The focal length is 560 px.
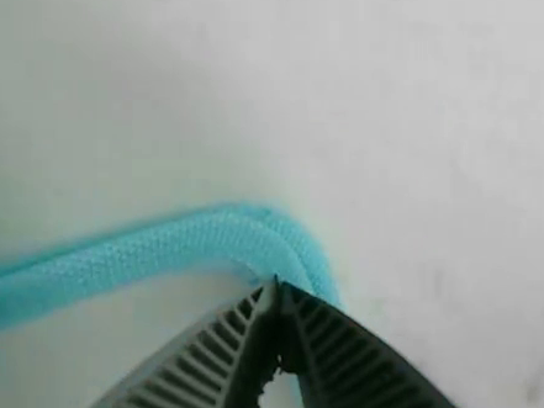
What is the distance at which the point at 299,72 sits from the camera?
0.487 feet

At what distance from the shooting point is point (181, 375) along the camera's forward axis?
0.331 feet

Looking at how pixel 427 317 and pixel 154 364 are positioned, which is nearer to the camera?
pixel 154 364

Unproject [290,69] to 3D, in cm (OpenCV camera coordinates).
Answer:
(0.5, -3.6, 14.8)

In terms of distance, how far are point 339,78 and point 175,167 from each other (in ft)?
0.17

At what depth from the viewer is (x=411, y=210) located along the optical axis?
0.15 m

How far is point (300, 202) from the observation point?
0.519 feet

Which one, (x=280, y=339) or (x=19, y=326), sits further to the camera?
(x=19, y=326)

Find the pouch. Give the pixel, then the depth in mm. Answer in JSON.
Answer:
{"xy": [163, 247], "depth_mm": 158}

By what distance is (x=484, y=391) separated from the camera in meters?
0.17

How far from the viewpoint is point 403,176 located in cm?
15.2

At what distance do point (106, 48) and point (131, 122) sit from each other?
0.81 inches

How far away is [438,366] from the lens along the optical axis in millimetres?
167

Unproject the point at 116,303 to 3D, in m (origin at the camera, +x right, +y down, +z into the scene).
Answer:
(-0.045, 0.029, 0.166)

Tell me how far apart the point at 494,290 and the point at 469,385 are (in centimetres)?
3.1

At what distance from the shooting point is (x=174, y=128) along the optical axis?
156 millimetres

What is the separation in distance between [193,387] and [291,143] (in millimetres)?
75
